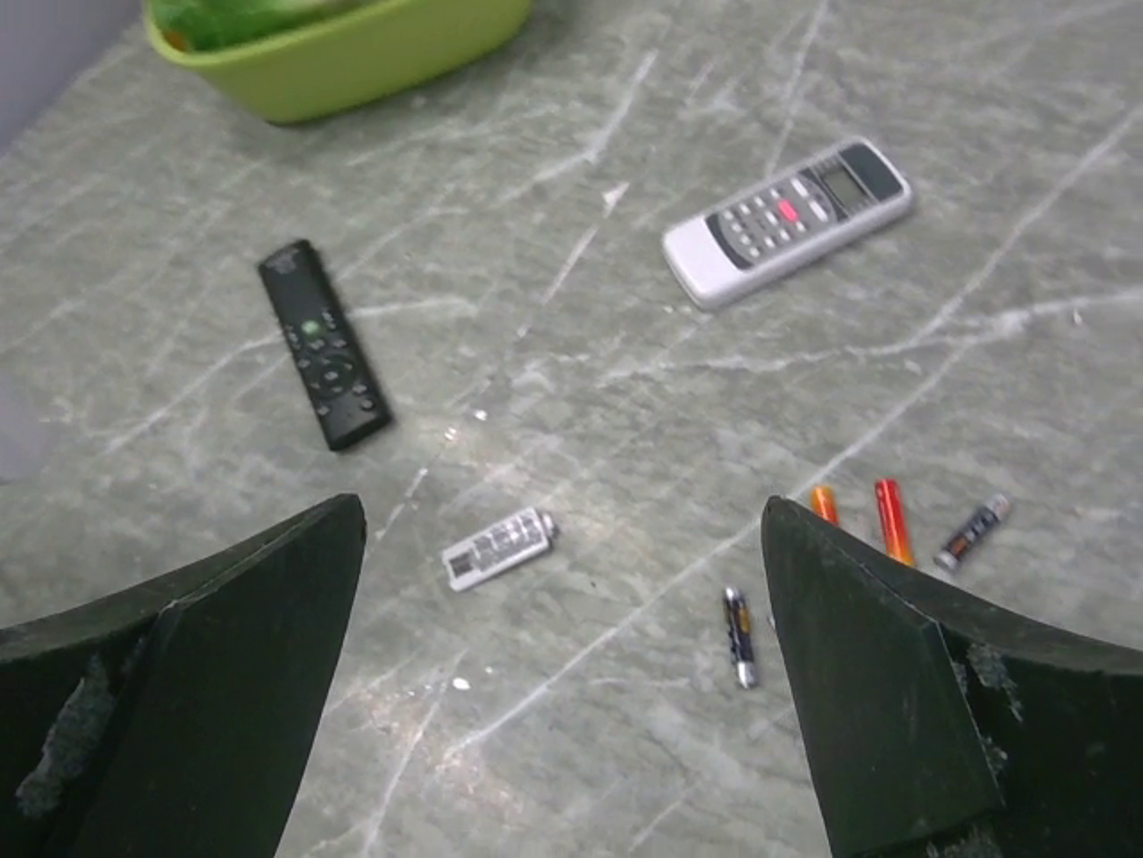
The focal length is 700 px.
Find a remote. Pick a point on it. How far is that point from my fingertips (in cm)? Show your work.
Where the fingertips would meet: pixel (559, 512), depth ≈ 14.9 cm
Remote: pixel (347, 397), depth ≈ 40.2 cm
Ahead = object depth − fingertip depth = 40.2 − 14.9 = 25.3 cm
Right of the fingertips ≈ -13.1 cm
Down from the fingertips ≈ -3.4 cm
Straight-line distance = √(ahead² + right² + down²) = √(25.3² + (-13.1)² + (-3.4)²) = 28.7 cm
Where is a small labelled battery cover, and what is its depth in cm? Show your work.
Pixel: (522, 537)
Edges: (449, 571), (554, 522)
Span in pixels = √((554 − 449)² + (571 − 522)²) = 116 px
Real span ≈ 6.1 cm
Distance from the camera = focal length × real span / span in pixels = 700 × 6.1 / 116 = 36.8 cm
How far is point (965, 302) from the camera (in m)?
0.366
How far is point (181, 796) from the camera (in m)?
0.083
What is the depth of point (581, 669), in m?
0.333
